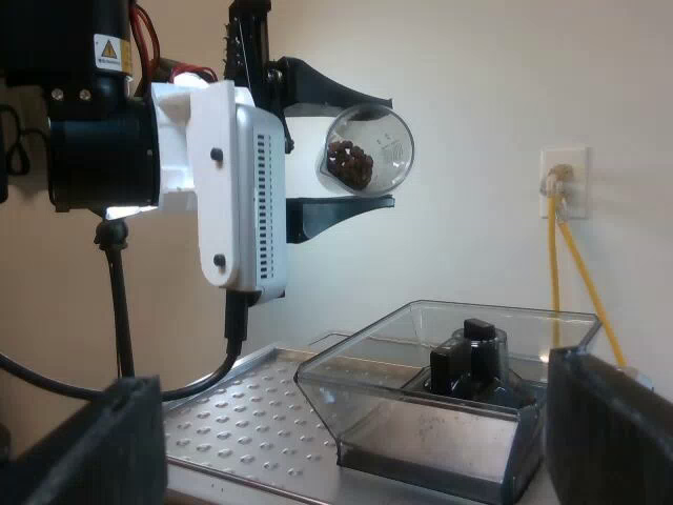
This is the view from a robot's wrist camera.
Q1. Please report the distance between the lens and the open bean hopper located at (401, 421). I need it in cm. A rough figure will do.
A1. 34 centimetres

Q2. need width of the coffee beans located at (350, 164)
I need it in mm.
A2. 30 millimetres

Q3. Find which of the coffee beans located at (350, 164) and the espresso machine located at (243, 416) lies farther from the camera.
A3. the espresso machine

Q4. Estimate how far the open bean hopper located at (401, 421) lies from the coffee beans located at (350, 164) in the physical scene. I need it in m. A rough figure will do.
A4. 0.15 metres

